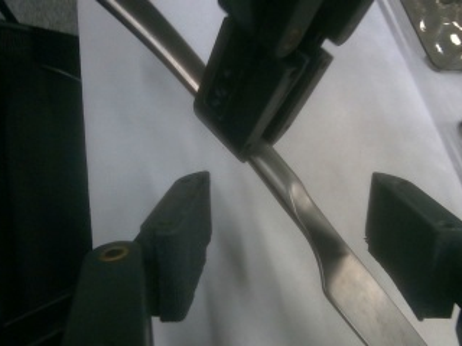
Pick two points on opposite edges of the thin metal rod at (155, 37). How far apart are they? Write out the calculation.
Physical size ~ 1.1 cm
Edge pixels: (147, 46), (170, 23)
Apparent size = sqrt((170 - 147)**2 + (46 - 23)**2) = 33 px
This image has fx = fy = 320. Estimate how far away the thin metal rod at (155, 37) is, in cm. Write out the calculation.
Depth = focal length * physical size / apparent size = 320 * 1.1 / 33 = 10.7 cm
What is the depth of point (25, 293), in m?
0.15
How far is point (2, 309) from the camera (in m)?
0.14
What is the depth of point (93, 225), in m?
0.12
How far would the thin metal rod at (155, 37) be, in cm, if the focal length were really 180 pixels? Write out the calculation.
Depth = focal length * physical size / apparent size = 180 * 1.1 / 33 = 6.0 cm
